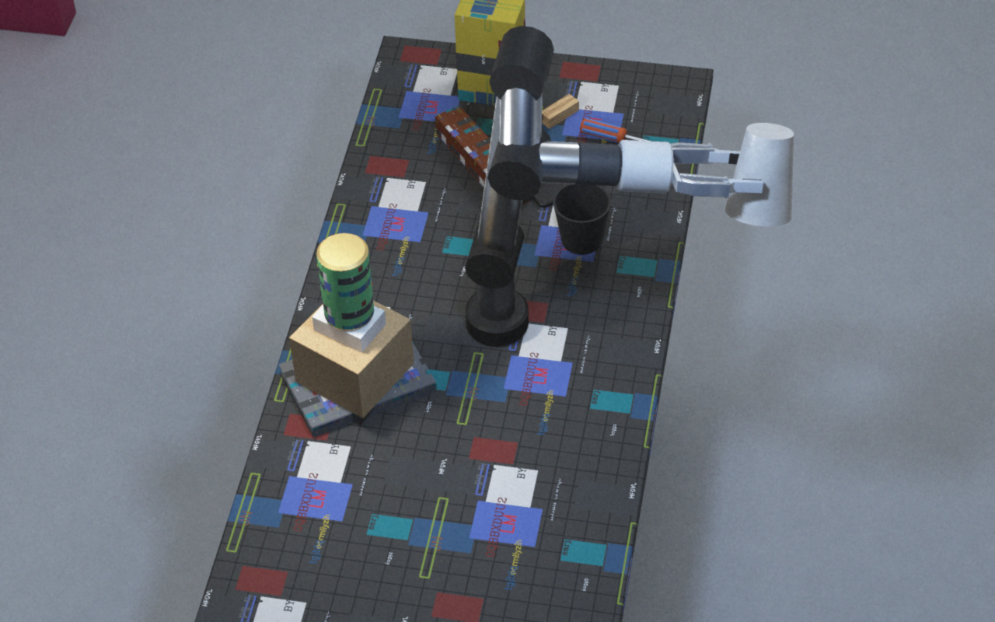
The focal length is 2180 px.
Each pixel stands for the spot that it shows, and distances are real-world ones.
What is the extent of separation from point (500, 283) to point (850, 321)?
1126 millimetres

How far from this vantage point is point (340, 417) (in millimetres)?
2918

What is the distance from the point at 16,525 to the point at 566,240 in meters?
1.11

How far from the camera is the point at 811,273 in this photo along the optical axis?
394.6cm

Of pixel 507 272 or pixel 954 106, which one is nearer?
pixel 507 272

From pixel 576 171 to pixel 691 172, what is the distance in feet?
1.94

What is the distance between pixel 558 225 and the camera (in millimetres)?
3114

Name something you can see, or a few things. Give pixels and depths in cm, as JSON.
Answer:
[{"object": "can", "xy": [345, 281], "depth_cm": 278.4}, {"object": "cup", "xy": [769, 167], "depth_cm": 269.2}]

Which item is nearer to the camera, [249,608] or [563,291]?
[249,608]

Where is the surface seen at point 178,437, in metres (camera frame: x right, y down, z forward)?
(-0.544, 0.215, 3.726)

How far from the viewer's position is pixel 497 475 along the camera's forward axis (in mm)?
2871

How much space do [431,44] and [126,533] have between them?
0.95 metres

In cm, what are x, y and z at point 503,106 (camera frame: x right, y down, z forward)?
(0.7, -25.1, 267.4)

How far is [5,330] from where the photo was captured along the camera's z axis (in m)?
3.90

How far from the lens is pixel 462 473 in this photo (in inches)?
113.17

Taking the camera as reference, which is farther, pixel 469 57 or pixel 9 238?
pixel 9 238

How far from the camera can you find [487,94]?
3332mm

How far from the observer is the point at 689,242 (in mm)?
4004
